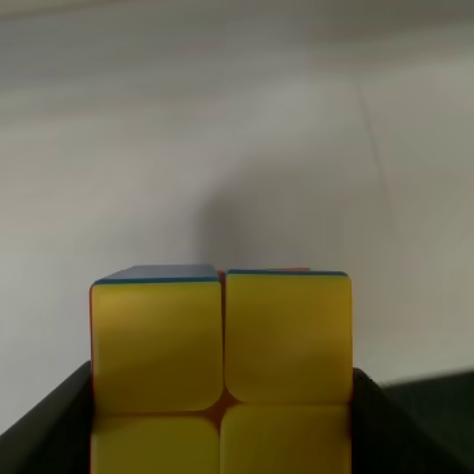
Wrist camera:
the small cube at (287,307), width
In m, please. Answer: The real-world width of the small cube at (287,307) is close to 0.025 metres.
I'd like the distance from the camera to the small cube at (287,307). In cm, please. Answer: From the lens, the small cube at (287,307) is about 8.4 centimetres away.
